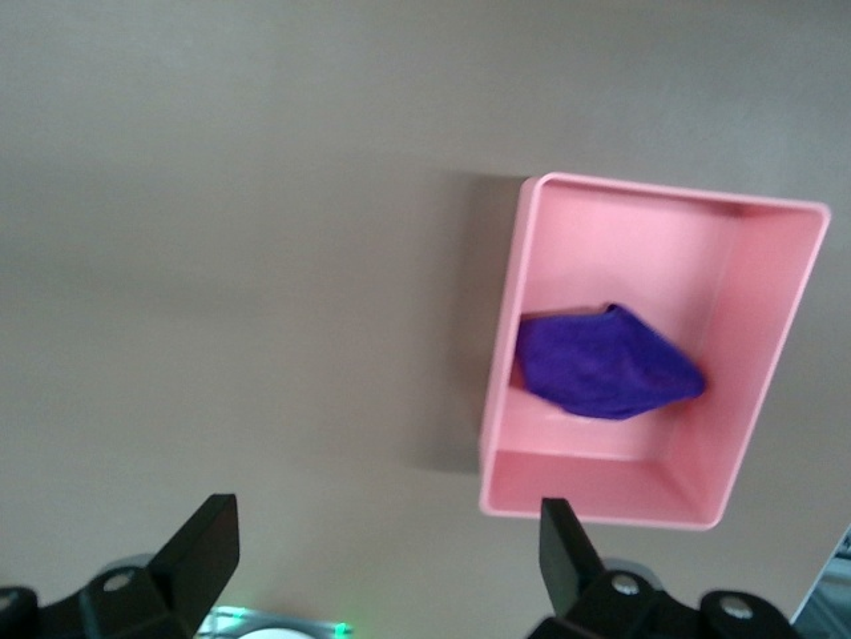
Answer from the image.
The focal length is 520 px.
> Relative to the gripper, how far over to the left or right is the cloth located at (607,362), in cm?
right 19.5
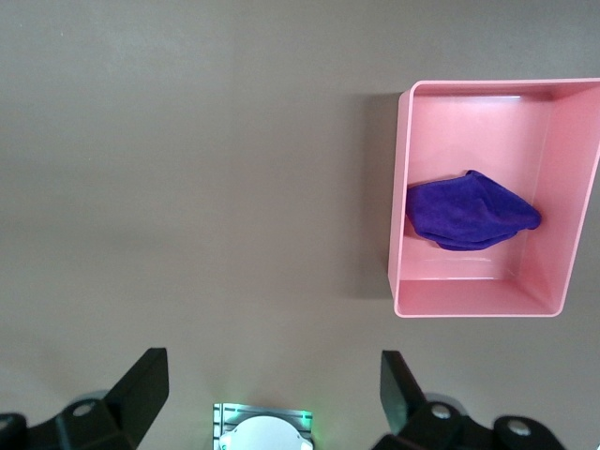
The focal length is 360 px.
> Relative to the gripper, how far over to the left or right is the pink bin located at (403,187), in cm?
right 14.7
